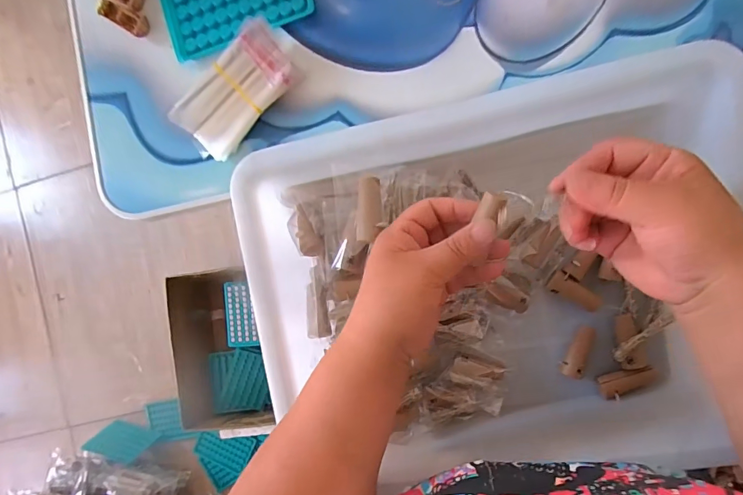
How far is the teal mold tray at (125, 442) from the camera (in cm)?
93.0
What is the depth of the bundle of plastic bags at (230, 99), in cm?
34.4
